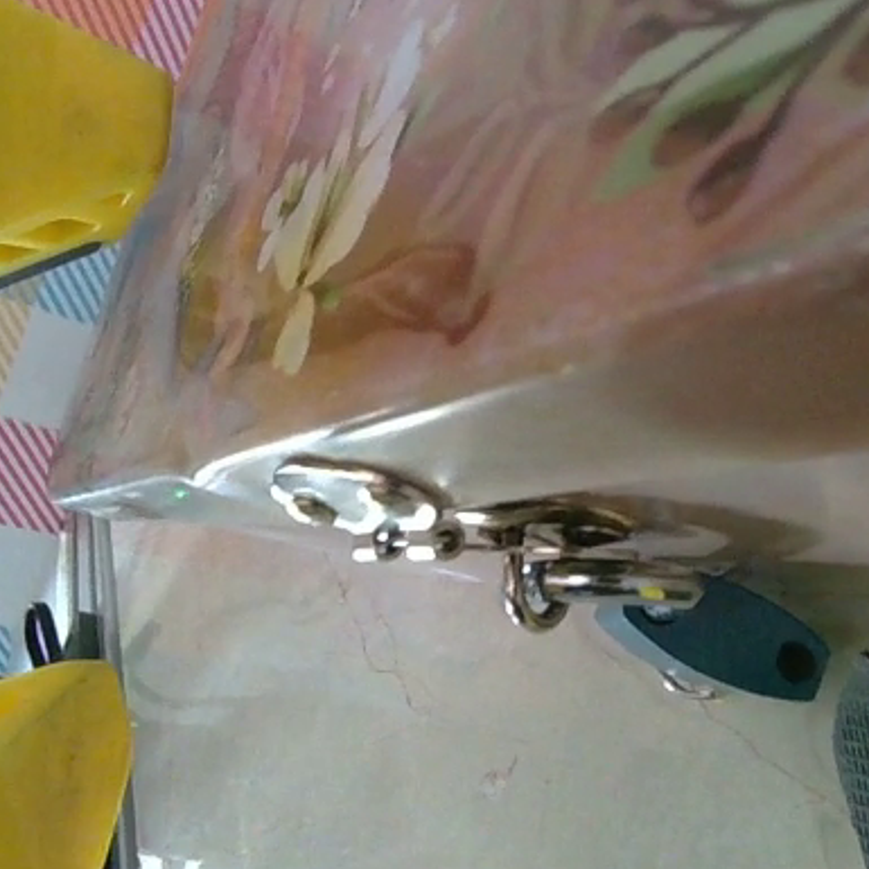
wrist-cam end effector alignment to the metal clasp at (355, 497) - left: 1.1cm; up: 3.0cm
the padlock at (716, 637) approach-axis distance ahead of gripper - 1.2cm
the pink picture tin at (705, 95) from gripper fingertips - 7.2cm
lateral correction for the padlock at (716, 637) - right: 2.8cm
